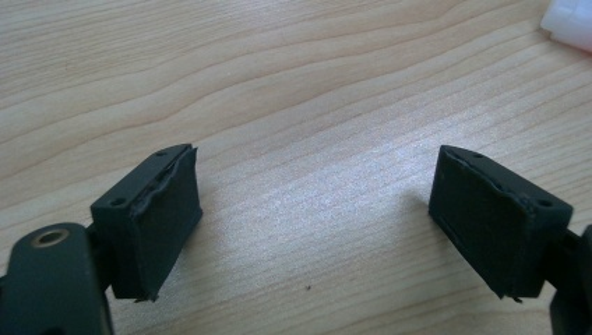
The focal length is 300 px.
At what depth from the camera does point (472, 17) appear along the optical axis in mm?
145

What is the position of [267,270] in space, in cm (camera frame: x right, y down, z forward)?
(-0.9, 3.3, 9.8)

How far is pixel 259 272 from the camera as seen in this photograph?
3.83 inches

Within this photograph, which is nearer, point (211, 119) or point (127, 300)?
point (127, 300)

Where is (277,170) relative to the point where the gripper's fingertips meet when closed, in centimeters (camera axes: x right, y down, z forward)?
(-1.2, 0.6, 0.4)

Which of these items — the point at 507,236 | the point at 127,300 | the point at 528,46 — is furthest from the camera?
the point at 528,46

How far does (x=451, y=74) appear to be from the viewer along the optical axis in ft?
0.43

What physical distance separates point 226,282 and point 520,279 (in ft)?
0.26

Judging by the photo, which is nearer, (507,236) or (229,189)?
(507,236)

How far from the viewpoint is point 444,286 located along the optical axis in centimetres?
9.6

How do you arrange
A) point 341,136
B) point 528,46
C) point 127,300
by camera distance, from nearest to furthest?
point 127,300 < point 341,136 < point 528,46

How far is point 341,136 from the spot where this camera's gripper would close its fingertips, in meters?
0.02

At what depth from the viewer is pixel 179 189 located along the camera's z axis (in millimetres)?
80

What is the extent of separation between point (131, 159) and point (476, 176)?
0.11 meters

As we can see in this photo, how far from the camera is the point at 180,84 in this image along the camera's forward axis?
127 millimetres

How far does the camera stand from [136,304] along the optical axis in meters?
0.09

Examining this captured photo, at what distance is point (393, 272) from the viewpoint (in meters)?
0.10

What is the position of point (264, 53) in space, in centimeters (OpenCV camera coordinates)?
(-1.4, -5.0, 13.4)

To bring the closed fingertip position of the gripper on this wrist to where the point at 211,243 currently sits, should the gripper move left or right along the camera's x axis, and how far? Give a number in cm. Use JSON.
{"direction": "left", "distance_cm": 3.3}

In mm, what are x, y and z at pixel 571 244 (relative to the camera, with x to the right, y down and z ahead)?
(59, 17, 64)

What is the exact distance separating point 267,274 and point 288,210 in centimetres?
2.2

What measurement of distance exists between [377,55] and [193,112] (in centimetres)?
8.3

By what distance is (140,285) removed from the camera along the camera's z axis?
0.07 metres

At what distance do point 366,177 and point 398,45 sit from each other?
0.07 metres

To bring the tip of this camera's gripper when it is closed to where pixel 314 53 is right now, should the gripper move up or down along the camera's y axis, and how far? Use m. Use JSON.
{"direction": "up", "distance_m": 0.046}

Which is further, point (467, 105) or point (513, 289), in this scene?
point (467, 105)

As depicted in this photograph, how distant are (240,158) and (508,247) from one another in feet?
0.28
